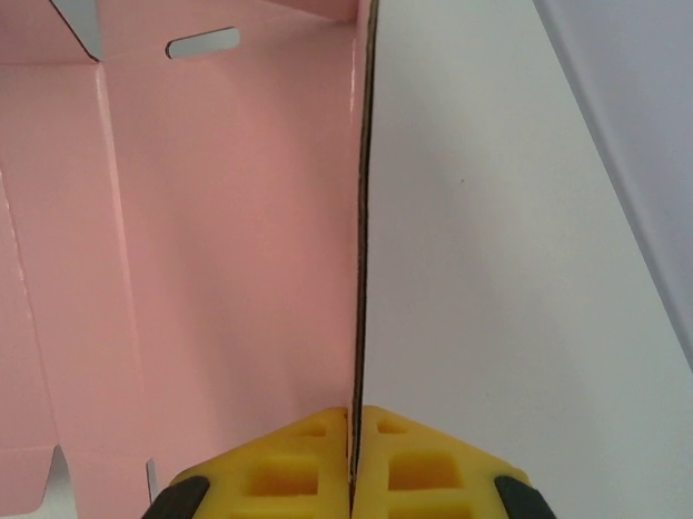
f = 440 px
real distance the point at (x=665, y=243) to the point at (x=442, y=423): 302 mm
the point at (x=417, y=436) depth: 76 mm
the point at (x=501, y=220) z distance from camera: 339 mm
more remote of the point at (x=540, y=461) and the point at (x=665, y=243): The point at (x=665, y=243)
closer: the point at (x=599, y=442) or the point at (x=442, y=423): The point at (x=442, y=423)
